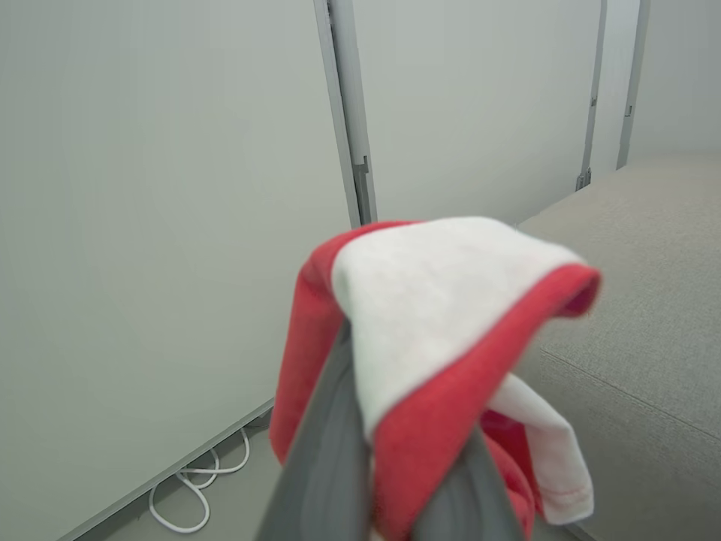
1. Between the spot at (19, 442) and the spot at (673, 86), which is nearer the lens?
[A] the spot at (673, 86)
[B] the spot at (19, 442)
B
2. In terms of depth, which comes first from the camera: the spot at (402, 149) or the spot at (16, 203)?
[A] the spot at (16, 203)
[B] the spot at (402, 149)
A
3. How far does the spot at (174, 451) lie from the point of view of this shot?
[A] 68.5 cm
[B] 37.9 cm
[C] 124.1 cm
A
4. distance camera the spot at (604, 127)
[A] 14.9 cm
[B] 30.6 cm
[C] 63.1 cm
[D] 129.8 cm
D
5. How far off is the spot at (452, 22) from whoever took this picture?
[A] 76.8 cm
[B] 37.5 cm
A
